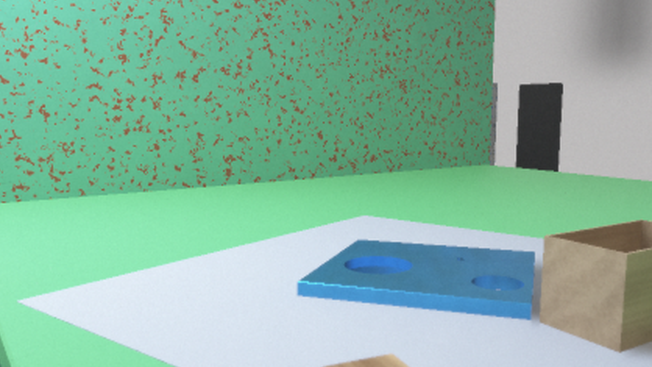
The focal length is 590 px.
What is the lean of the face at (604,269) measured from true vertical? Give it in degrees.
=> 0 degrees
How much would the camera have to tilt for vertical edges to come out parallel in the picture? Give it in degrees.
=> 7 degrees
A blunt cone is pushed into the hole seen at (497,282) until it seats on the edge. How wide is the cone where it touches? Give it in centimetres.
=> 3.6 cm
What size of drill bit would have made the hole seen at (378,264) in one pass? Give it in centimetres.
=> 5.3 cm
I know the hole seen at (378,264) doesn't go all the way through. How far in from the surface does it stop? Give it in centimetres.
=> 0.8 cm
